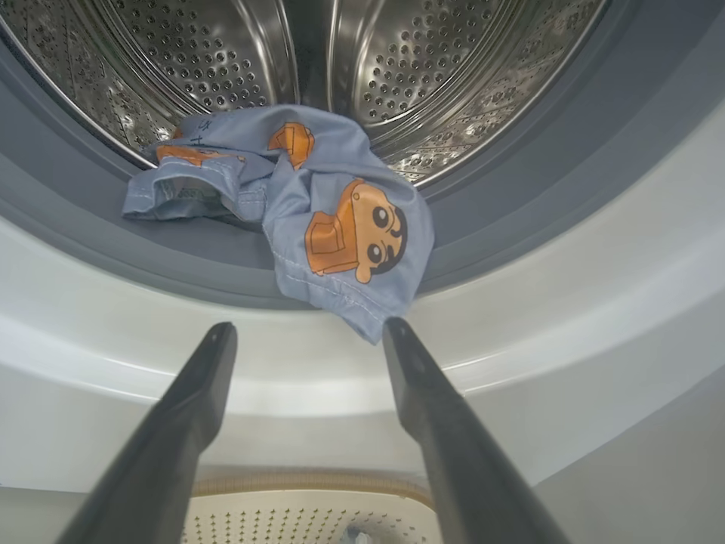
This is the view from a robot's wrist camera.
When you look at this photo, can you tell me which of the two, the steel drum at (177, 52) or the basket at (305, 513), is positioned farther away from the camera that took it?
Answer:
the steel drum
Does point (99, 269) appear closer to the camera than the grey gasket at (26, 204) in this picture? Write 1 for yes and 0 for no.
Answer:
0
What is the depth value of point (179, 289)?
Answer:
~180 mm
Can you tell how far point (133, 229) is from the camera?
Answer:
~168 mm
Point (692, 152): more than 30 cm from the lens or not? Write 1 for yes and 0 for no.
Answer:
0
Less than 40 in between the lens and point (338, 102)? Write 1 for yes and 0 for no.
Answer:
1
